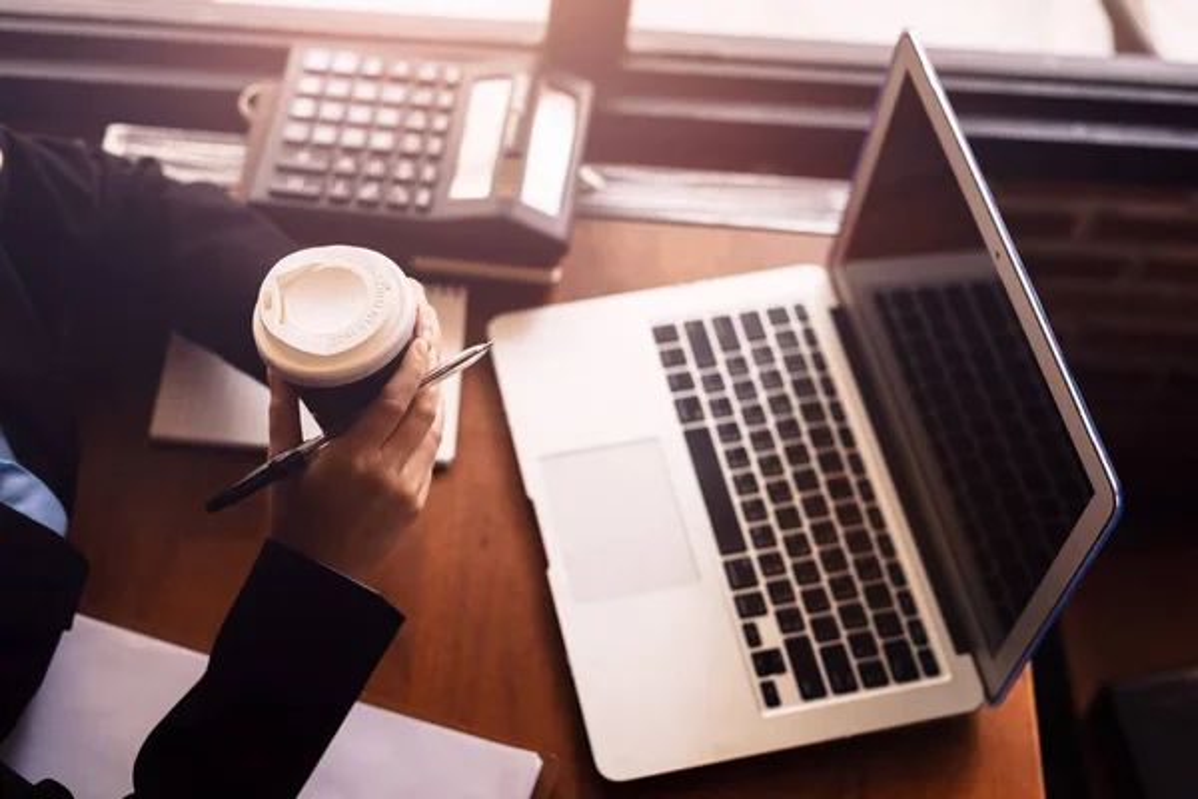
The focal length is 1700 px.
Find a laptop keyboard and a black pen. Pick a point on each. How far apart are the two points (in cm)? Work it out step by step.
Laptop keyboard: pixel (793, 510), depth ≈ 100.4 cm
Black pen: pixel (324, 440), depth ≈ 85.5 cm
Difference in the image plane ≈ 25.7 cm
Depth difference = 100.4 - 85.5 = 14.9 cm
Straight-line distance = √(difference in the image plane² + depth difference²) = √(25.7² + 14.9²) = 29.7 cm
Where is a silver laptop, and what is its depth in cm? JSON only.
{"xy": [809, 474], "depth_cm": 101.7}
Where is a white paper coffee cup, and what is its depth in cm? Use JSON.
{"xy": [334, 326], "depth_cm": 82.2}
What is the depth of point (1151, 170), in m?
1.19
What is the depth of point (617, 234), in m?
1.12
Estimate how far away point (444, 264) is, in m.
1.07
